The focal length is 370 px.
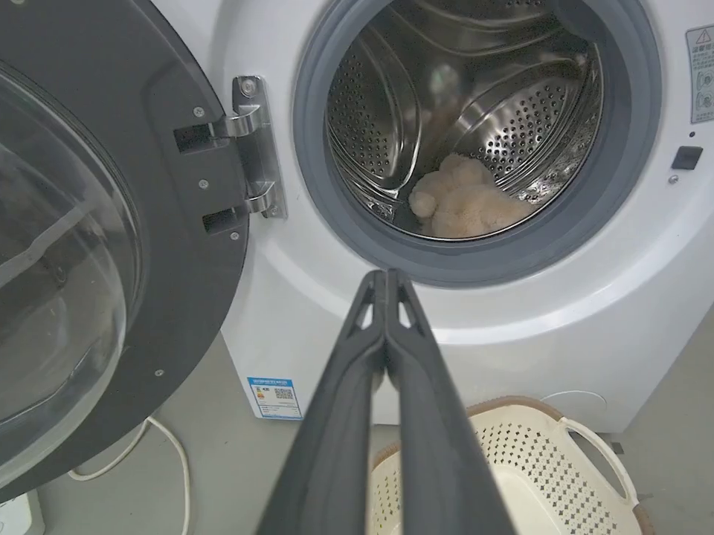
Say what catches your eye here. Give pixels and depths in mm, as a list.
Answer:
- plush laundry (465, 200): 576 mm

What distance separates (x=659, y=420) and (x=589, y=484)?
0.294 meters

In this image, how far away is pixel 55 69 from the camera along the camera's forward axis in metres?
0.231

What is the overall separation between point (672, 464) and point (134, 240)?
797 millimetres

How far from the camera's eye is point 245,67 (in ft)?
1.066

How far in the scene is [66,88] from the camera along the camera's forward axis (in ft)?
0.782

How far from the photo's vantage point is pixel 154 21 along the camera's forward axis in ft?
0.818

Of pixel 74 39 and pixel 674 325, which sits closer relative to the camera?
pixel 74 39

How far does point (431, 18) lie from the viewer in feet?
1.913

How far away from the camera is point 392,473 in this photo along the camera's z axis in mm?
460

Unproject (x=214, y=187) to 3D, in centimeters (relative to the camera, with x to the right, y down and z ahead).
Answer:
(-12.2, -6.8, 32.2)

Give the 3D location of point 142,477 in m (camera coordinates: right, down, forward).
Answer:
(-0.339, 0.332, 0.603)

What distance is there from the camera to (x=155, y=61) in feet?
0.845

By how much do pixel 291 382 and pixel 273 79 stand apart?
0.412 m

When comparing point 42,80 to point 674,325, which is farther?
point 674,325

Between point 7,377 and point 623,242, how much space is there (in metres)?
0.588

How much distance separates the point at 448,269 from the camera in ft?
1.408

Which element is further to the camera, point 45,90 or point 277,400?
point 277,400
